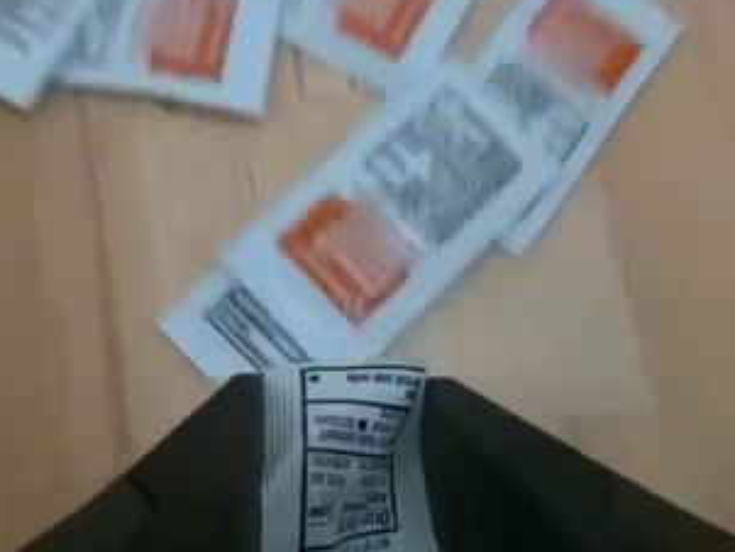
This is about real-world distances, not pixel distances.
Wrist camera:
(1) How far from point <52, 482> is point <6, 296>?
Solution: About 34 mm.
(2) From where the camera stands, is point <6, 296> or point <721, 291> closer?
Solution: Point <6, 296>.
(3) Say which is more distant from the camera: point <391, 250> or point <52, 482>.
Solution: Point <391, 250>.
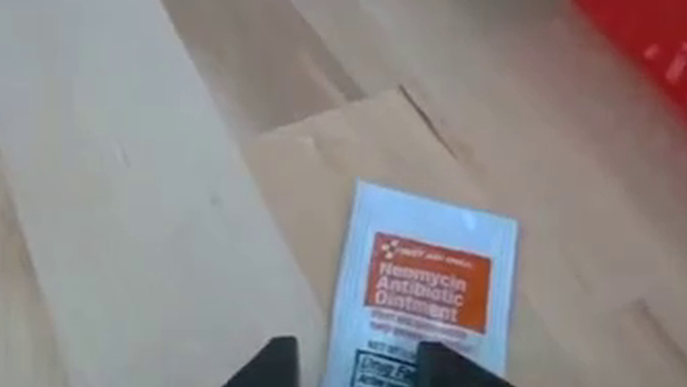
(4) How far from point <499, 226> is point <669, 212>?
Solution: About 28 mm.
